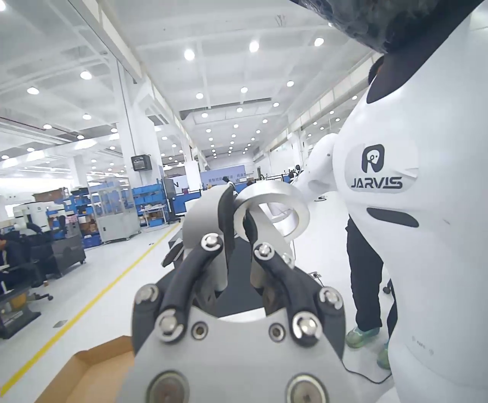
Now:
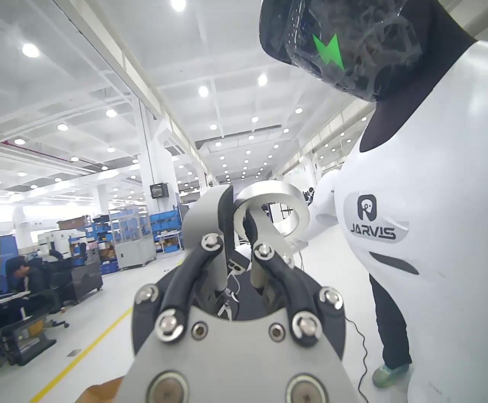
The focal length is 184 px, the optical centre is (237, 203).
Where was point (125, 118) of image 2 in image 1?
[102, 81]
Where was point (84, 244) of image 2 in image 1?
[63, 217]
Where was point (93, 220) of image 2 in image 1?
[71, 192]
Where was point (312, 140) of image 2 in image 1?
[301, 117]
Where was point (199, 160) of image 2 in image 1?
[184, 132]
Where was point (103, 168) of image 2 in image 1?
[79, 137]
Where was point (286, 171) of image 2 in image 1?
[274, 148]
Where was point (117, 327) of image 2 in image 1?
[103, 298]
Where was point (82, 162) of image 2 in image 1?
[56, 130]
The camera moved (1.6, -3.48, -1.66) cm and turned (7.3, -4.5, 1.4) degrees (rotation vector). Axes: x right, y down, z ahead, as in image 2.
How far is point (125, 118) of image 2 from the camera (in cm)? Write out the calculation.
Same point in image 1: (102, 81)
Lens distortion: too large to triangulate
Estimated depth ≈ 550.3 cm
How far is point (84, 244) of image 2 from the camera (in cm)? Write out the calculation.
Same point in image 1: (63, 217)
Lens distortion: too large to triangulate
Estimated depth ≈ 417.5 cm
